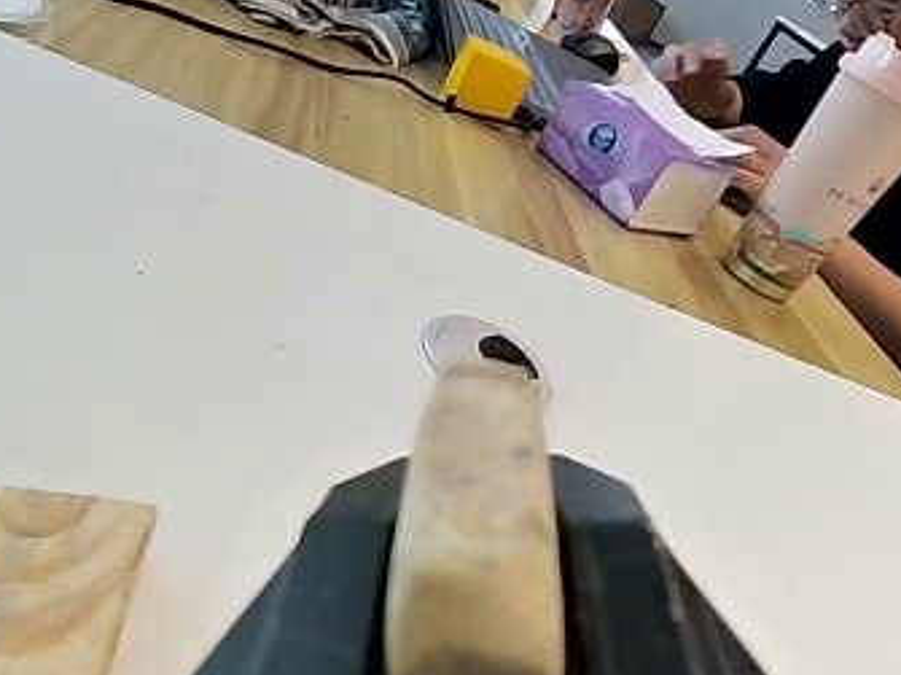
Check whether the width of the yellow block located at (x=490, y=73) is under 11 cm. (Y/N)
Y
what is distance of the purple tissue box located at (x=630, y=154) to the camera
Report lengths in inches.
Somewhere near 24 in.
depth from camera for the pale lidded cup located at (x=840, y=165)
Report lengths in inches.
The depth is 23 in.
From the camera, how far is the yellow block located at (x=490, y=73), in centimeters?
Estimated at 65 cm.
